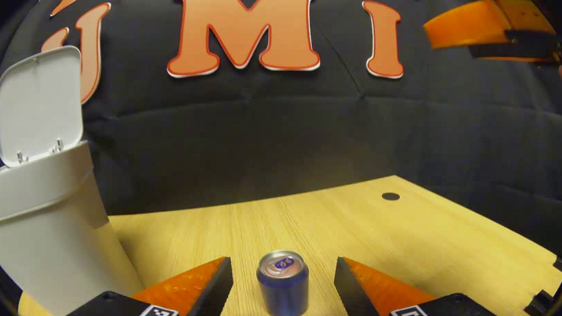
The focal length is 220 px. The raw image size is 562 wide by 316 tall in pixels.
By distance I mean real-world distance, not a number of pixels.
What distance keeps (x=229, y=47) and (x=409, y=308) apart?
55.8cm

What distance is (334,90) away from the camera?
54.7 cm

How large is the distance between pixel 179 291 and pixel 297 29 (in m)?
0.579

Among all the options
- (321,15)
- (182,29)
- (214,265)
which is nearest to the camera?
(214,265)

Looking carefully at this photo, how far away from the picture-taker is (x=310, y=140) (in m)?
0.587

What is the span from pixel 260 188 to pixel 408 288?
55.3cm

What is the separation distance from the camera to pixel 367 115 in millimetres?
583

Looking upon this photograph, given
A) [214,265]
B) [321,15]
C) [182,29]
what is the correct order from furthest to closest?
[321,15] > [182,29] > [214,265]

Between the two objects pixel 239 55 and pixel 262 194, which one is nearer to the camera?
pixel 239 55

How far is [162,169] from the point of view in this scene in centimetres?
52.6

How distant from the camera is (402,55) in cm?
52.8

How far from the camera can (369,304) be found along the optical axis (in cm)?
7.5

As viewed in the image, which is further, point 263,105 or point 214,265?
point 263,105

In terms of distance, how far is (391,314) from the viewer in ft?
0.196

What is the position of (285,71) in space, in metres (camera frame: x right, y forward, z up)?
(0.011, 0.498, 0.241)

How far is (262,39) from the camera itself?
45.3 cm

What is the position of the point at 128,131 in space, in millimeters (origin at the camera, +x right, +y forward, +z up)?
(-393, 466, 83)

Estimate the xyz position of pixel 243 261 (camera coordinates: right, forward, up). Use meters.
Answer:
(-0.077, 0.398, -0.238)

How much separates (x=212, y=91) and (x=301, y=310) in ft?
1.722

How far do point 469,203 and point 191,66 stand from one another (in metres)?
1.288

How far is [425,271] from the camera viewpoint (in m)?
0.293

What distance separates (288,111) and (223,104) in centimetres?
16.1

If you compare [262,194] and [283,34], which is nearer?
[283,34]
